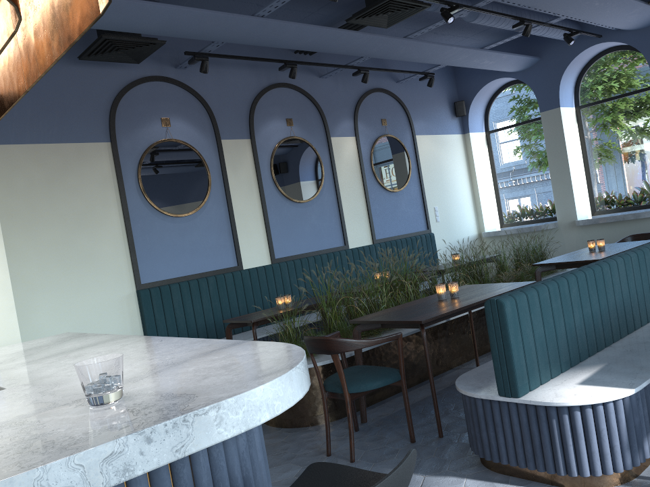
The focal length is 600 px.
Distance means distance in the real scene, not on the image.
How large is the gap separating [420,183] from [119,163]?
4726 mm

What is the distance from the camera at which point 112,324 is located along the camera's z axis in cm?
594

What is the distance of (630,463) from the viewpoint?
110 inches

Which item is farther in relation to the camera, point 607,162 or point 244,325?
point 607,162

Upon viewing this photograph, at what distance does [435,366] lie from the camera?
526 centimetres

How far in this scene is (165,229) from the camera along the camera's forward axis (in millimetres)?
6402

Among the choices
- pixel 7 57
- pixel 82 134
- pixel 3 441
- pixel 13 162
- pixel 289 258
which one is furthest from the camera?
pixel 289 258

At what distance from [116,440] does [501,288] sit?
401 centimetres

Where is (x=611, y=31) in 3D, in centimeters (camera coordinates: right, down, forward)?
(390, -290, 814)

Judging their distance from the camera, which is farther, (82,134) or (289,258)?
(289,258)

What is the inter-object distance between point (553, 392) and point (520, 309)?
434 millimetres

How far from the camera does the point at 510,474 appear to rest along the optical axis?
10.2 ft

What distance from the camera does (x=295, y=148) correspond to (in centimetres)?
766

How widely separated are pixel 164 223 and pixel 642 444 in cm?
495

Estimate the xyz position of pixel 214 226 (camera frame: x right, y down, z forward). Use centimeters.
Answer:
(-125, -19, 679)

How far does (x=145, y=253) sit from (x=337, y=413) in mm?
2856

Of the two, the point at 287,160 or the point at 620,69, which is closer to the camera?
the point at 287,160

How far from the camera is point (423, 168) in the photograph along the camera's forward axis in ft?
30.6

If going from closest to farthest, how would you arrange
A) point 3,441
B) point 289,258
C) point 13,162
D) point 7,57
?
point 3,441 → point 7,57 → point 13,162 → point 289,258

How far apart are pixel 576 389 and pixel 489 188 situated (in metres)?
7.70

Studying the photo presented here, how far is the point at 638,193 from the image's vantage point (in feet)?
28.3

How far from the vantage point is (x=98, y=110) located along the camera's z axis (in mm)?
6053

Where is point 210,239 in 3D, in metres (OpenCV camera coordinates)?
(-1.28, -0.05, 6.75)
